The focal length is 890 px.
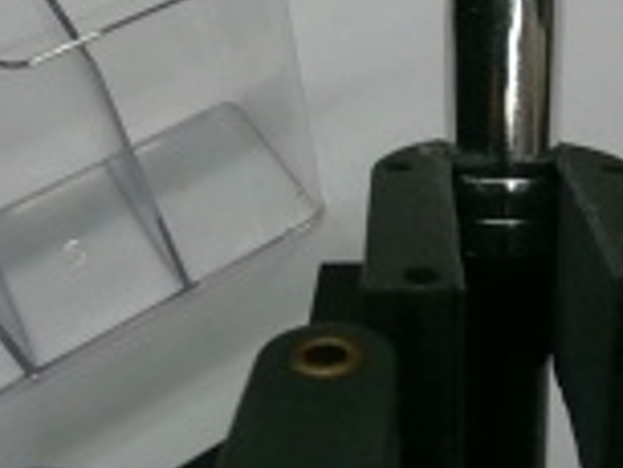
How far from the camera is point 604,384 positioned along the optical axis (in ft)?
0.240

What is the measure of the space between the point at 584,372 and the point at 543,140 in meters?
0.024

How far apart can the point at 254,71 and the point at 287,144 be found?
0.027 m

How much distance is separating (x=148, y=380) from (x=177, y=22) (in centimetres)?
8.9

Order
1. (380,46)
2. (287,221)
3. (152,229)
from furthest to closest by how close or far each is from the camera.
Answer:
(380,46), (287,221), (152,229)

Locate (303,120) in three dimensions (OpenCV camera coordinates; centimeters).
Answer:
(-0.1, -2.7, 21.1)

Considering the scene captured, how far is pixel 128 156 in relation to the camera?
0.191 metres

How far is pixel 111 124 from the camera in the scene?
0.598ft

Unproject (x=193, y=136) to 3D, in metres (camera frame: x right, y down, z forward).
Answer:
(-0.025, -0.022, 0.198)

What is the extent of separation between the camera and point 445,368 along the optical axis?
0.073m

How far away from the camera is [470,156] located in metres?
0.090

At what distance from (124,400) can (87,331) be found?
19 mm

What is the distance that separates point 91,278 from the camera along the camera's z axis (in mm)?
209

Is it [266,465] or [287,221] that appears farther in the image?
[287,221]

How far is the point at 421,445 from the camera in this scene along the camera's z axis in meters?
0.076

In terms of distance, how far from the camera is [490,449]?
0.091 m

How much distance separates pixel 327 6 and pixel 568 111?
9.2cm

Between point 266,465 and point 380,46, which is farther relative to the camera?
point 380,46

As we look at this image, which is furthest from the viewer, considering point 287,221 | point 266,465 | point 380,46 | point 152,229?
point 380,46

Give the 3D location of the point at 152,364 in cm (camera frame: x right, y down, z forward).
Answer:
(-3.7, 3.1, 22.2)

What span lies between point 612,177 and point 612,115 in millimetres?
173

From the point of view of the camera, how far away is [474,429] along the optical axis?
0.092 m
